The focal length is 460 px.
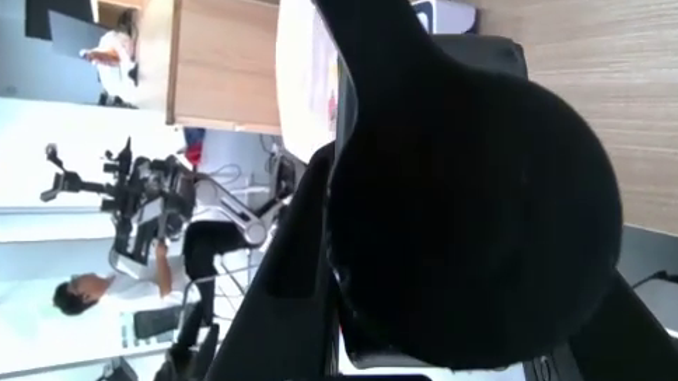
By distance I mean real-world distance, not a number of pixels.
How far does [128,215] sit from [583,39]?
72.95 inches

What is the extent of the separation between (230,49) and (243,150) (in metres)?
2.54

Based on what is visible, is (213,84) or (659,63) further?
(213,84)

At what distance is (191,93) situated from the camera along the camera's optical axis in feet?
3.52

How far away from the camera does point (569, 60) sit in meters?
0.43

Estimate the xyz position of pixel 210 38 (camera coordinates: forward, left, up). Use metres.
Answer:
(1.059, 0.289, 0.346)

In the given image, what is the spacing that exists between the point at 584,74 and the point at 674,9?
0.09 meters

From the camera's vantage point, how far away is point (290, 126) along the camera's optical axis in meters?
0.80

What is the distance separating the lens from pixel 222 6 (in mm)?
1052

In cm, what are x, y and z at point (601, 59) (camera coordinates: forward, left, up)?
(39.6, -23.9, 11.9)

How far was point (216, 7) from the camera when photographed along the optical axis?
1.05 meters

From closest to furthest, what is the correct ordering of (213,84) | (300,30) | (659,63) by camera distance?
1. (659,63)
2. (300,30)
3. (213,84)

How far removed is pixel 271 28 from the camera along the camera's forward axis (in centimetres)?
109.6

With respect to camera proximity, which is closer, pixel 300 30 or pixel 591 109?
pixel 591 109

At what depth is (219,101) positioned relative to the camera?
1.10 m

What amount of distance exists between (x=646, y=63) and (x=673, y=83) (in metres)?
0.03

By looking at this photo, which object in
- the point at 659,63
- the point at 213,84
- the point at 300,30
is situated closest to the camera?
the point at 659,63

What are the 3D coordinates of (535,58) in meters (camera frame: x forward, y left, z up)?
(0.464, -0.207, 0.140)

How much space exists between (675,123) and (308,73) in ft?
1.95

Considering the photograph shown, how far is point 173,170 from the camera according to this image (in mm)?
2174

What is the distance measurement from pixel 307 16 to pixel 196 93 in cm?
39.7

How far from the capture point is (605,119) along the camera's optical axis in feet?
1.28
